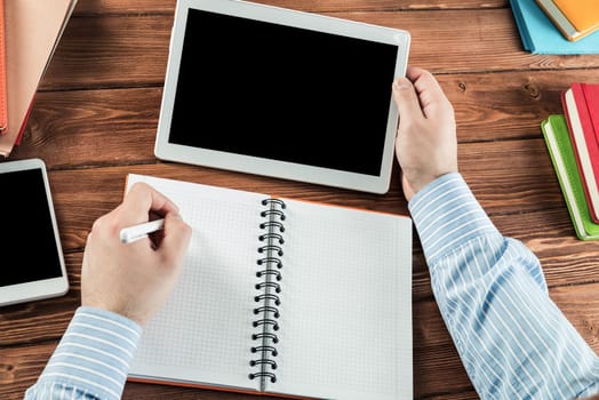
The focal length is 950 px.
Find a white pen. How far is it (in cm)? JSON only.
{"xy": [141, 230], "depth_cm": 86.1}
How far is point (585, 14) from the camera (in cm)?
112.2
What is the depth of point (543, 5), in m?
1.126
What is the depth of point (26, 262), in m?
0.908
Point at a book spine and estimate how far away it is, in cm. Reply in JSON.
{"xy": [268, 293], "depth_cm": 95.9}
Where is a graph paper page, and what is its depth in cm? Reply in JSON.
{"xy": [206, 292], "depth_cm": 94.5}
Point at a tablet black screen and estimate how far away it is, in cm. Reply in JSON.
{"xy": [284, 94], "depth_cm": 100.9}
